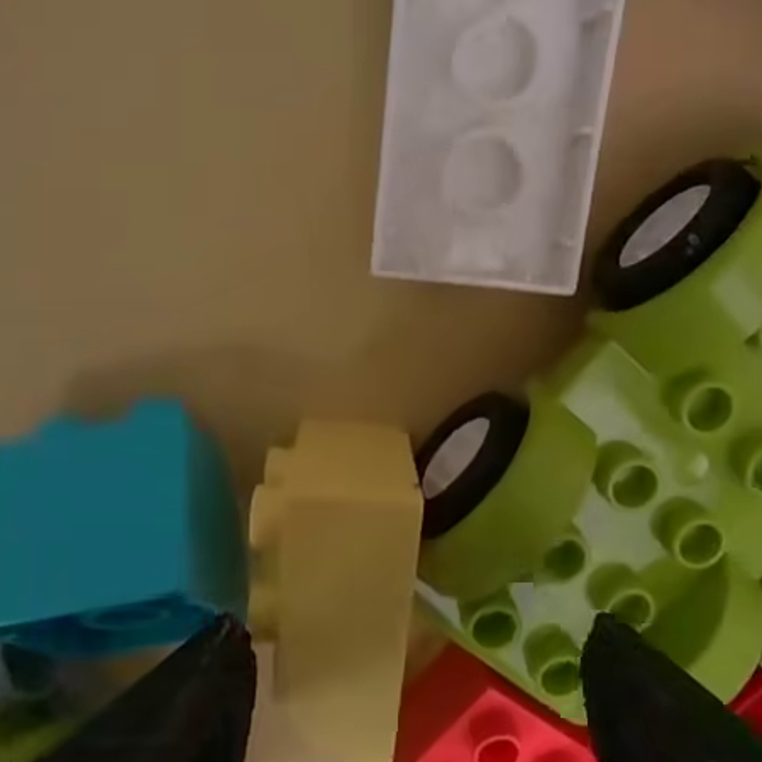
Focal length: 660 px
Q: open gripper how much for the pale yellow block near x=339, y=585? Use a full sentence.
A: The pale yellow block near x=339, y=585 measures 2.3 centimetres across.
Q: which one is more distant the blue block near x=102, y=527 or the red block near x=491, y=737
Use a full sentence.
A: For the blue block near x=102, y=527 versus the red block near x=491, y=737, the deeper object is the red block.
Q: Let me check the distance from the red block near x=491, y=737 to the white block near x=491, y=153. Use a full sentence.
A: The distance from the red block near x=491, y=737 to the white block near x=491, y=153 is 10.1 centimetres.
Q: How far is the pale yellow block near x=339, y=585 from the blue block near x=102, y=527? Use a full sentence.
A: The 3D distance between the pale yellow block near x=339, y=585 and the blue block near x=102, y=527 comes to 3.6 centimetres.
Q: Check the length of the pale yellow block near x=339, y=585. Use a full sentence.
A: The longest side of the pale yellow block near x=339, y=585 is approximately 5.2 centimetres.
